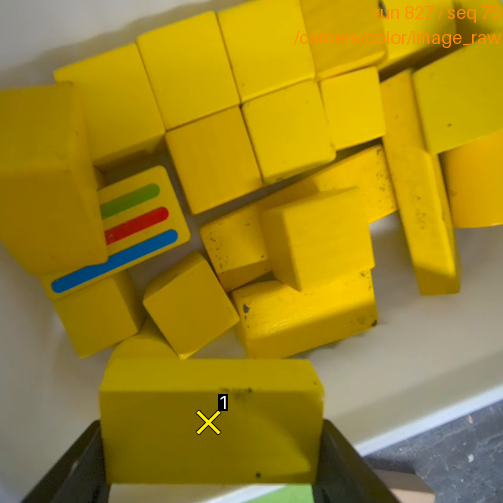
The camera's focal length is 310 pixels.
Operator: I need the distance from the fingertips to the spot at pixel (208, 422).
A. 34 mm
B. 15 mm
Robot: B
